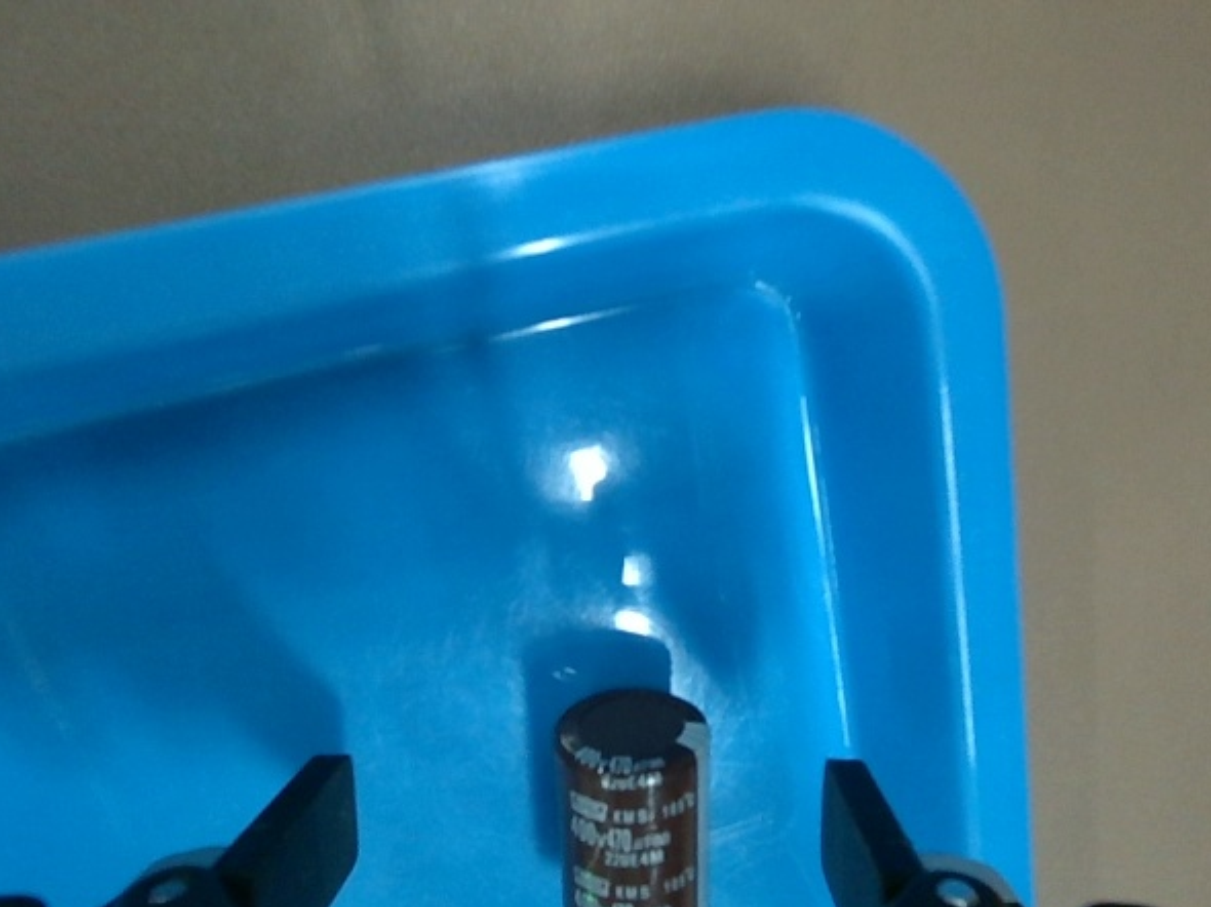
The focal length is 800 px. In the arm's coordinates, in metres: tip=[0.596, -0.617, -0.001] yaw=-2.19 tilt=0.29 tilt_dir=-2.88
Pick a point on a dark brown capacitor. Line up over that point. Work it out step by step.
Dark brown capacitor: pixel (637, 842)
Spot straight below the gripper: (588, 802)
Error right in the image ≈ 0.006 m
Error up in the image ≈ 0.008 m (as if seen from straight overhead; perspective puts the point's pixel below the landing spot)
Image right, in the arm's axes = (cos(yaw), sin(yaw)) = (cos(-2.19), sin(-2.19)) = (-0.580, -0.814)
Image up, in the arm's axes = (-sin(yaw), cos(yaw)) = (0.814, -0.580)
Move = error right × image right + error up × image up = 0.006 × (-0.580, -0.814) + 0.008 × (0.814, -0.580) = (0.003, -0.010) m
Target = tip + move = (0.596, -0.617) + (0.003, -0.010) = (0.599, -0.627) m
Distance to move = √(0.003² + (-0.010)²) = 0.010 m
Lined up to begin with (within 0.02 m)? 0.010 < 0.02, so yes
